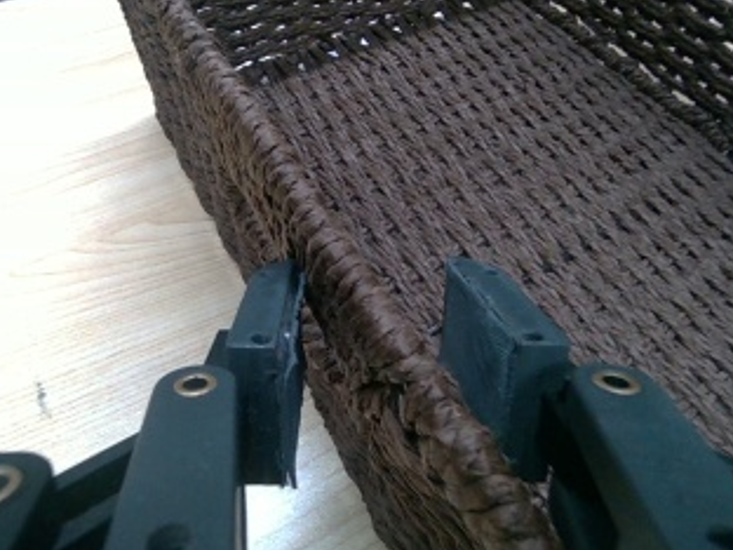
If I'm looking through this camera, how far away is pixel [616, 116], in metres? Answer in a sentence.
From the viewpoint of this photo, pixel [616, 116] is 0.278 m away.
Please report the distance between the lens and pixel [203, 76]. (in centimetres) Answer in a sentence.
The distance from the camera to pixel [203, 76] is 13.6 cm.
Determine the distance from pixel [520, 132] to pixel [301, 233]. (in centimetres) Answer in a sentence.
The 3D distance between pixel [520, 132] and pixel [301, 233] comes to 20.4 cm.
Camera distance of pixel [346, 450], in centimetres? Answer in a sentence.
In camera coordinates, pixel [346, 450] has a depth of 16.7 cm.
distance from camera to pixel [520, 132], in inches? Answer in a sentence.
Along the camera's viewing axis, pixel [520, 132] is 10.5 in out.
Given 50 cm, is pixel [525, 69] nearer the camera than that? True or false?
True
